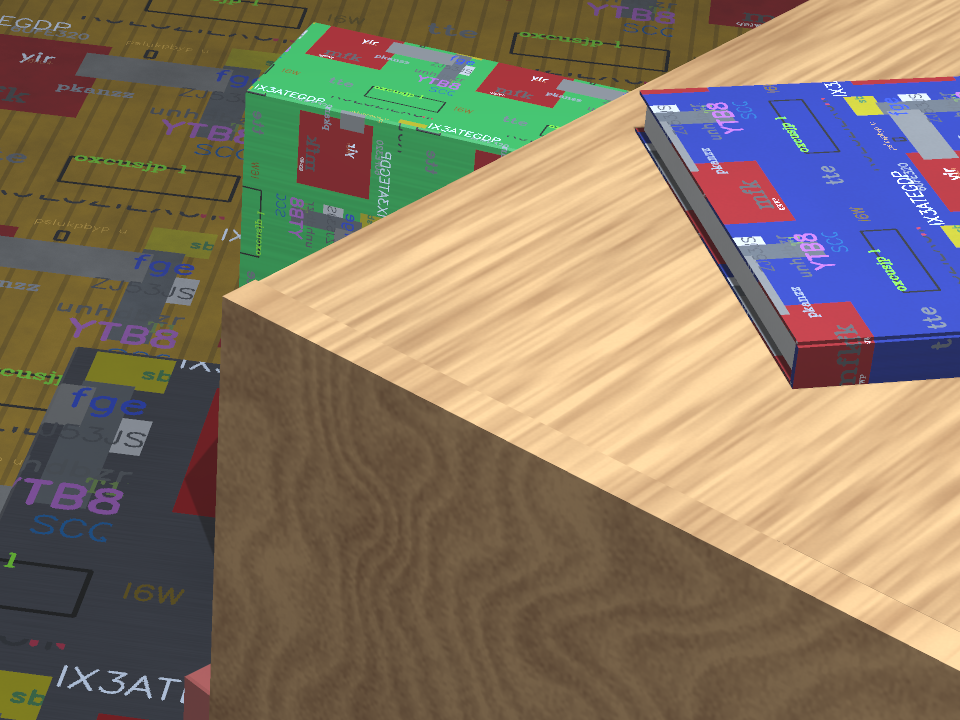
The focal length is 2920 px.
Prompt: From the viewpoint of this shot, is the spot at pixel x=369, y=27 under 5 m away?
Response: yes

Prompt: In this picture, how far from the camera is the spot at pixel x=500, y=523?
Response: about 0.661 m

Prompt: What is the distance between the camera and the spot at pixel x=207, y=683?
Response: about 1.005 m

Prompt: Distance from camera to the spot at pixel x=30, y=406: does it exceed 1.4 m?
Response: yes

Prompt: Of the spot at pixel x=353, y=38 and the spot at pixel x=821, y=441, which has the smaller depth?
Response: the spot at pixel x=821, y=441

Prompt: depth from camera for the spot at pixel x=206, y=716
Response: about 1.007 m

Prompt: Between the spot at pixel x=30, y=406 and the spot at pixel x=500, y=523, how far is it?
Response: about 1.763 m

